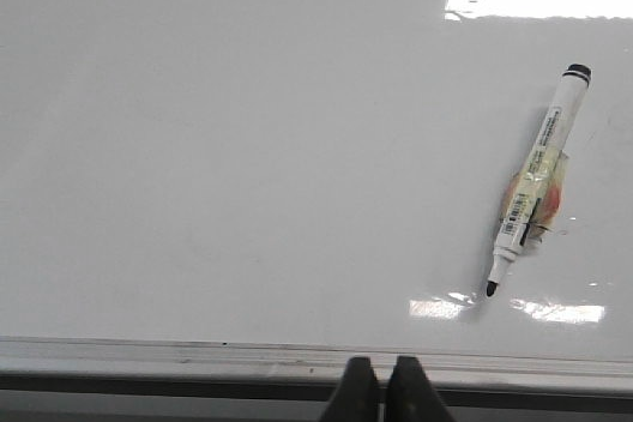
In real life, the marker is about 0.14m long.
Looking through the camera, the marker is about 0.32m away.
